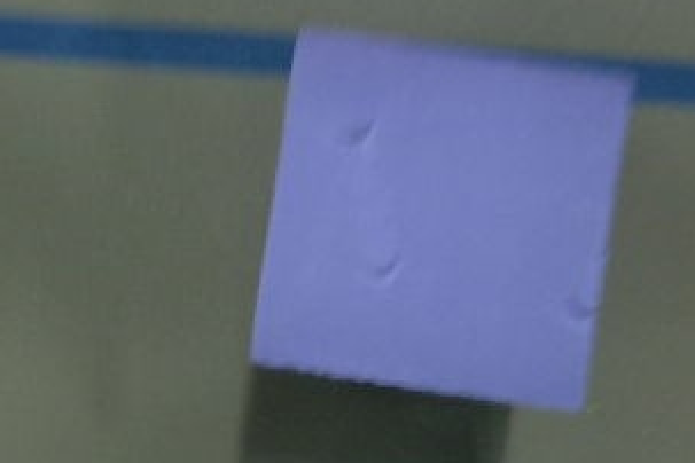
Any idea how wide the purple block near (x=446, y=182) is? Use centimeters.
around 5.9 centimeters
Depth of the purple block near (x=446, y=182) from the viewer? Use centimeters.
around 19.0 centimeters
